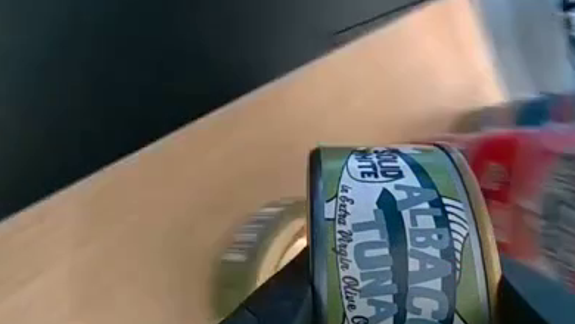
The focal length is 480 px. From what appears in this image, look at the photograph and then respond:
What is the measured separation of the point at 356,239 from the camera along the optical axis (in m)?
0.083

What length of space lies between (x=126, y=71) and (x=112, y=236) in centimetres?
18.3

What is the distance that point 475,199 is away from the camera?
3.44 inches

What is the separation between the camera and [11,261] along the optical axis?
168 millimetres

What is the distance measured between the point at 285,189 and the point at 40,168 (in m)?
0.163

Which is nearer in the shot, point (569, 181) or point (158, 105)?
point (569, 181)

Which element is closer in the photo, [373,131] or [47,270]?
[47,270]

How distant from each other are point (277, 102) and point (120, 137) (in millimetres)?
146

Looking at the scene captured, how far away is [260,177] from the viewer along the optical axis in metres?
0.227

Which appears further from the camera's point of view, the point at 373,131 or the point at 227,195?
the point at 373,131

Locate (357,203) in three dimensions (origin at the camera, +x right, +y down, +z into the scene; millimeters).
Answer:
(13, 8, 88)

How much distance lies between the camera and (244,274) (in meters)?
0.185

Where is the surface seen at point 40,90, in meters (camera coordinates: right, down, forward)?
(-0.145, -0.042, 0.312)

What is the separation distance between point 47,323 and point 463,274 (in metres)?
0.148

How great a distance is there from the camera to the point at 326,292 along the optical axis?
8.1 cm

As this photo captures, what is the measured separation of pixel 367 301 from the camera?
77 mm

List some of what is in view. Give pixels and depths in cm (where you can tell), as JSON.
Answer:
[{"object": "low tin", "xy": [260, 249], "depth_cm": 18.5}, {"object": "green-labelled tuna tin", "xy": [398, 284], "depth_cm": 7.8}, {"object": "label band", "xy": [387, 236]}]

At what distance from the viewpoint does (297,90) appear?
24.3 cm
